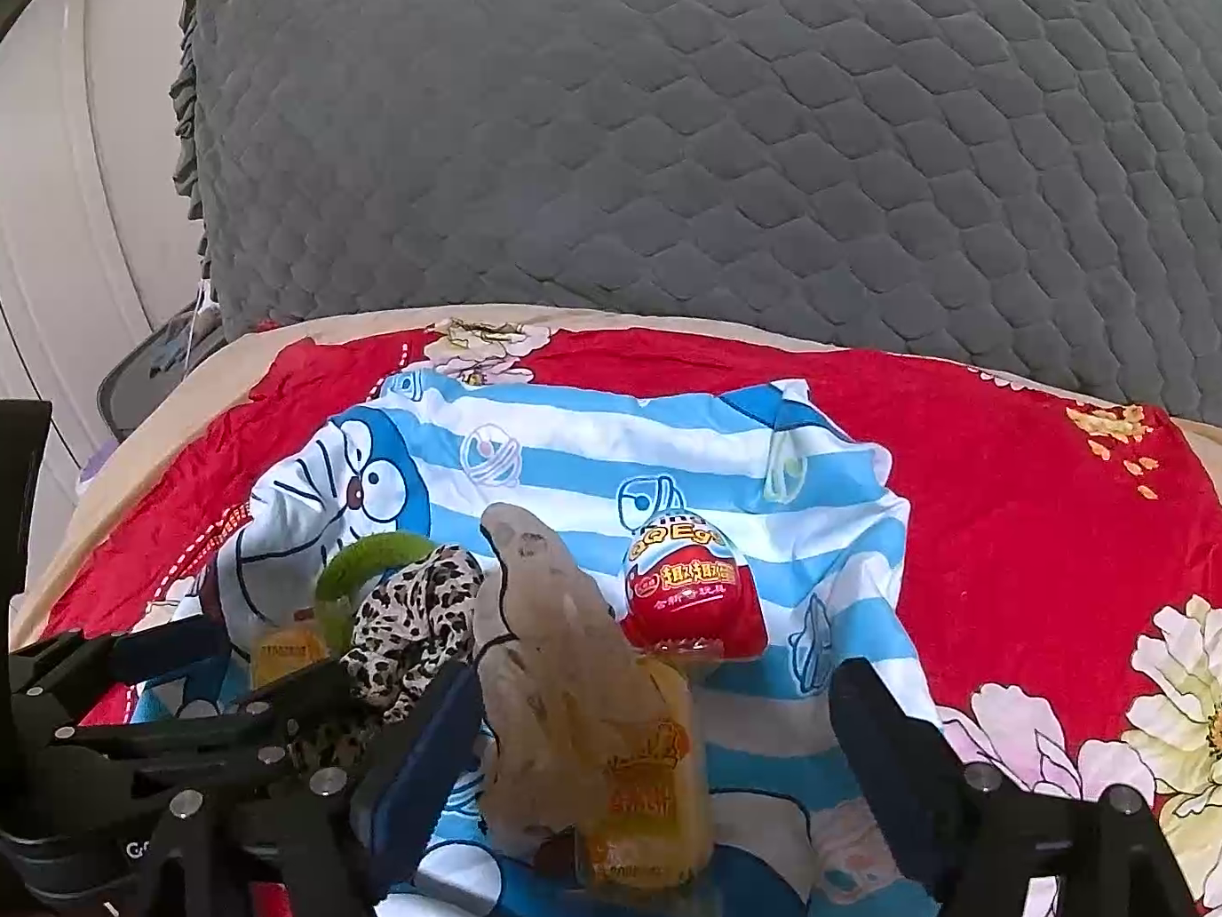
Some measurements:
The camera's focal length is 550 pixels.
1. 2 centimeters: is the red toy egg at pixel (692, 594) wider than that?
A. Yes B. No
A. Yes
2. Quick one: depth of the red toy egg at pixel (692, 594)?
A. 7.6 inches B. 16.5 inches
A. 7.6 inches
